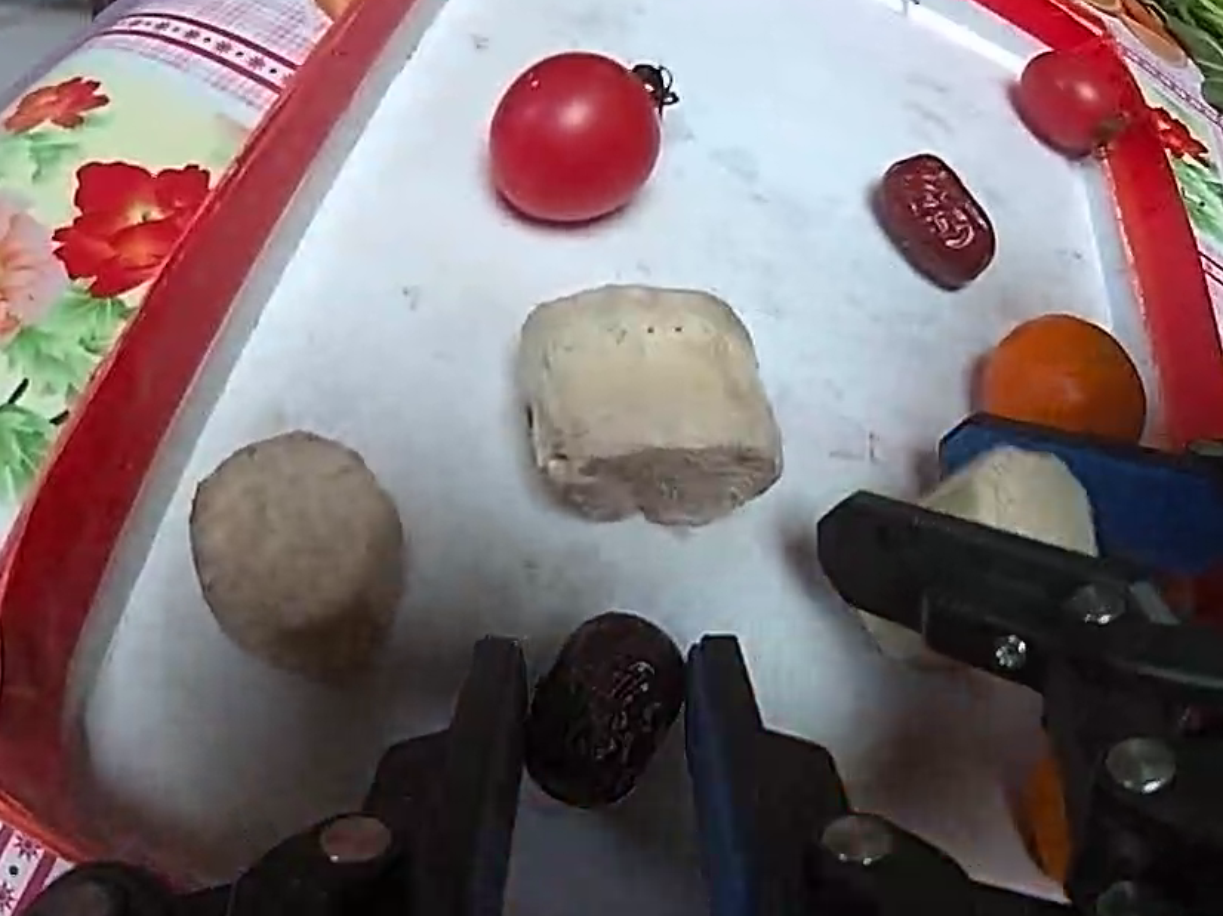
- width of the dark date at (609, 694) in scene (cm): 1.8
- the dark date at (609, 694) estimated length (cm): 2.7
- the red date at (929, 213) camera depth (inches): 7.4
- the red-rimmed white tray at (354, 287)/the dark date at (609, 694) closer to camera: dark date
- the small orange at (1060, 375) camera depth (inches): 6.3
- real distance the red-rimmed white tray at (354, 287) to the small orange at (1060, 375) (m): 0.133
